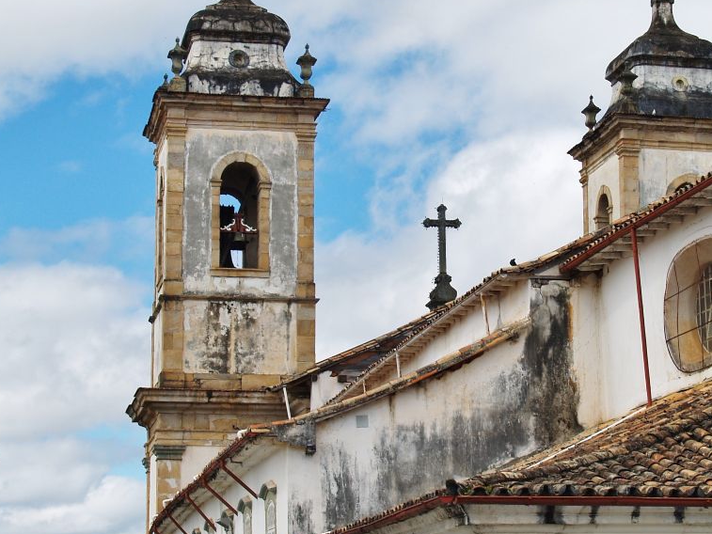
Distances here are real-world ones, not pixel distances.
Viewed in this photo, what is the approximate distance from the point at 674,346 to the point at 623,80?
16.1 meters

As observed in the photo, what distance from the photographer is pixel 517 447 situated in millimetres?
18105

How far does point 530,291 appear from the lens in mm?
18614

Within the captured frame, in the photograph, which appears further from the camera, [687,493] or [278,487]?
[278,487]

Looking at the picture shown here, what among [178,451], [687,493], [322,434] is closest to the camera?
[687,493]

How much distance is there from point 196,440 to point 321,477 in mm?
12973

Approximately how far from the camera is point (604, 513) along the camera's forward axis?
11492 millimetres

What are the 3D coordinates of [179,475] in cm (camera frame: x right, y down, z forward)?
(-333, 393, 3230)

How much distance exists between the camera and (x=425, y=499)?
1165 centimetres

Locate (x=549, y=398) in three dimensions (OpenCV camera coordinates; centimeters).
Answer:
(209, 141, 1831)

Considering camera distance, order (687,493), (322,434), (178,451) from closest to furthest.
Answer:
(687,493) < (322,434) < (178,451)

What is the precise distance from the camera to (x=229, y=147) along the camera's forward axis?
34.0 m

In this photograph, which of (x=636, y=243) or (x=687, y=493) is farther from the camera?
(x=636, y=243)

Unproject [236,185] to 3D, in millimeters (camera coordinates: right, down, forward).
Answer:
(-2434, -1658, 35191)

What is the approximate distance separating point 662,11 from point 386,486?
17.3m

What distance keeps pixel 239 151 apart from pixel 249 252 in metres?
2.03

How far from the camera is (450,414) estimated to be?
1838 centimetres

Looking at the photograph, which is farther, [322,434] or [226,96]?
[226,96]

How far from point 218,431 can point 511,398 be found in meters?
15.3

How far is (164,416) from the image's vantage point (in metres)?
32.5

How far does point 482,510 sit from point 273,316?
22.3m

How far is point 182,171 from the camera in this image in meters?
33.7

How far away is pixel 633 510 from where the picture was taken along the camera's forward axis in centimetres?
1150
